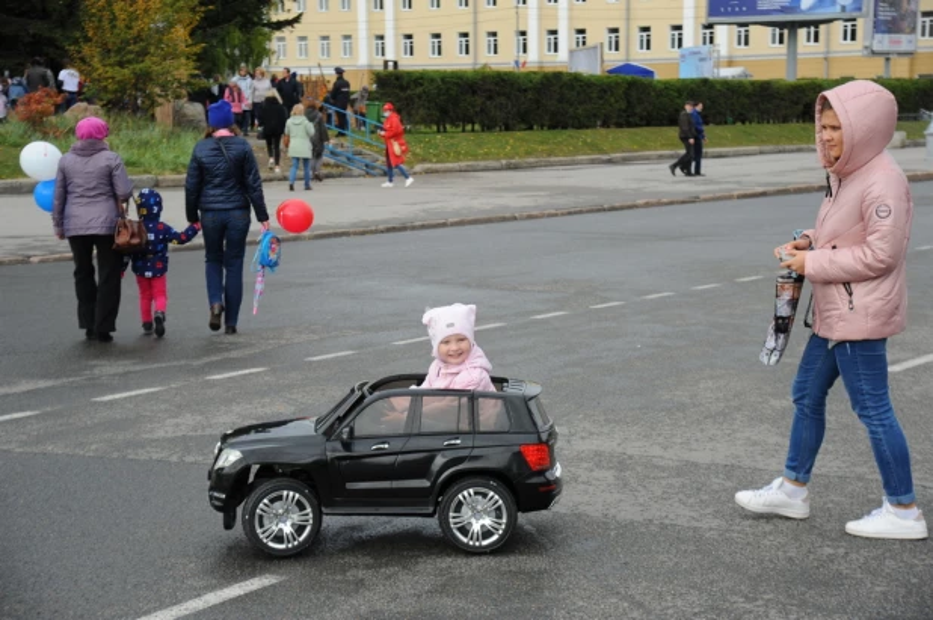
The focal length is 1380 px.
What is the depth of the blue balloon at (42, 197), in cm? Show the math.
Edge pixels: (52, 178), (49, 213)
Real size ≈ 32.0 cm
Apparent size = √((52 − 49)² + (213 − 178)²) = 35 px
Depth = focal length × real size ÷ apparent size = 1380 × 32.0 ÷ 35 = 1261.7 cm
